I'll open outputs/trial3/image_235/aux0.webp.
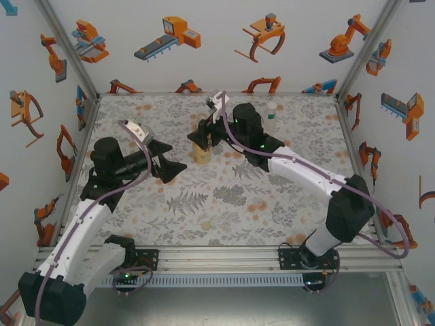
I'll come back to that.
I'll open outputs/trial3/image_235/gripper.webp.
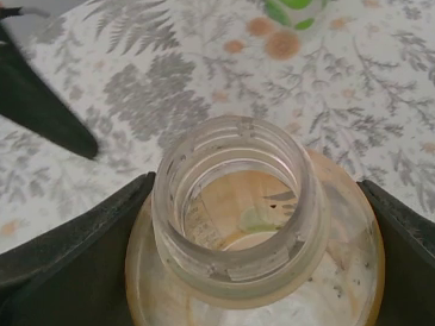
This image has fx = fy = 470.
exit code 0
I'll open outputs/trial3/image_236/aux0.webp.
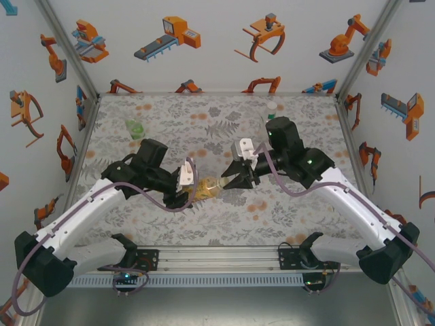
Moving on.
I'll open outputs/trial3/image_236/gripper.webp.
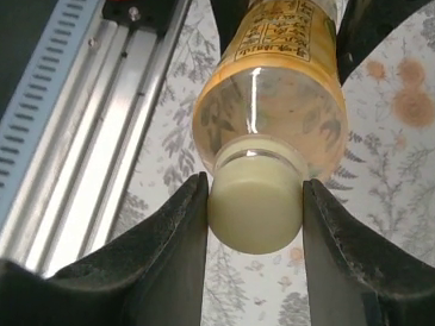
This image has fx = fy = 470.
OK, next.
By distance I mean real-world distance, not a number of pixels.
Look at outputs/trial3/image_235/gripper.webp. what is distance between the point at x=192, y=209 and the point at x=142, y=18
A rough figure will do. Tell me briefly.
Roughly 504 mm.

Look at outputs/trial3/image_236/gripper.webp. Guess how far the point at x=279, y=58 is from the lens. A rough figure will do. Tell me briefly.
Estimated at 167 mm.

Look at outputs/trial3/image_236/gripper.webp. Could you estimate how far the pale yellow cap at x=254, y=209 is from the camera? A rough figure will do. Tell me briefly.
Close to 140 mm.

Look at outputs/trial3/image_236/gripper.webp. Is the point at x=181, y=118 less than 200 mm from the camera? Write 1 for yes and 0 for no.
0

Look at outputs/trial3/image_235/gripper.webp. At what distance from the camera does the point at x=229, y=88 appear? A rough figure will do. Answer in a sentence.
I'd say 502 mm.

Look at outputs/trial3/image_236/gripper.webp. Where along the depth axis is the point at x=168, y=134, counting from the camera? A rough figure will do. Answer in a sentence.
Its depth is about 454 mm.

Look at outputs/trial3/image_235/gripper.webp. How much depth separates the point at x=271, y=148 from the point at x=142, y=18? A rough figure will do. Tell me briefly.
Estimated 463 mm.

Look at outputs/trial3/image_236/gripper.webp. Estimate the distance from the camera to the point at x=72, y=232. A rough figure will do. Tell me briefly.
About 425 mm.

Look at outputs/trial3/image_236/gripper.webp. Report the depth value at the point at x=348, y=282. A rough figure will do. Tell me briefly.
Close to 73 mm.

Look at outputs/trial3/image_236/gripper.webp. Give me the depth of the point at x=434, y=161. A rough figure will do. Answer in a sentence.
It's 446 mm away.

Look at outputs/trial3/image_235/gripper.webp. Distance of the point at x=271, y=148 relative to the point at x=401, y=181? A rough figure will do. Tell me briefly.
331 mm or so.

